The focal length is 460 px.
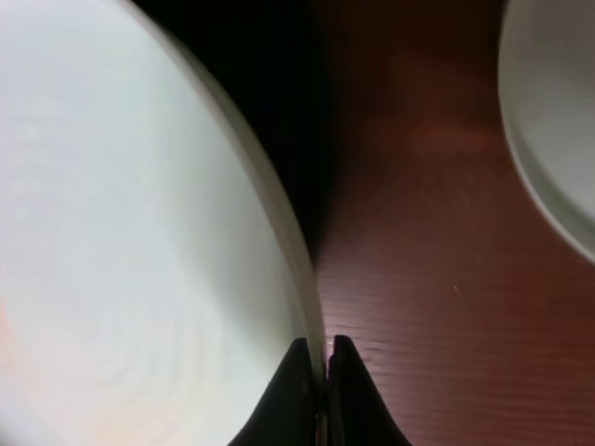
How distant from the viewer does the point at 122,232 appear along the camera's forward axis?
131 mm

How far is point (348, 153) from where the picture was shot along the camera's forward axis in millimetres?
202

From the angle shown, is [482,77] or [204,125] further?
[482,77]

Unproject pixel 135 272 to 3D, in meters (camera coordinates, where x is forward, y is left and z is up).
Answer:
(0.131, 0.046, -0.014)

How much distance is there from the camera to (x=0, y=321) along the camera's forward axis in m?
0.154

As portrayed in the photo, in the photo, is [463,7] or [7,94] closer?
[7,94]

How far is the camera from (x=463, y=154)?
19.4 centimetres

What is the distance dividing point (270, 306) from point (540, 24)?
0.531 feet

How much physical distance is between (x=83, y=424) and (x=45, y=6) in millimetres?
124

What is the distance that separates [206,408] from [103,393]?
0.122 ft

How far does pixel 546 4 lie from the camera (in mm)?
178

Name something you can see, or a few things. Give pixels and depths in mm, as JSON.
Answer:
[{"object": "plate", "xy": [54, 240], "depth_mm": 141}]

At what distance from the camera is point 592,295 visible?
0.196 meters

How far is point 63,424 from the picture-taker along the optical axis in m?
0.149

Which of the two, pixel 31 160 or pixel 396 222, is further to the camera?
pixel 396 222

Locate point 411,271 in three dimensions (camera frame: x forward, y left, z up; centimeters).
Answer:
(20.6, -5.2, -2.2)

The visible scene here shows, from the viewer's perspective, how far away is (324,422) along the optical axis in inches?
2.70

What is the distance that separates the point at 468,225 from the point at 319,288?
7.3 centimetres
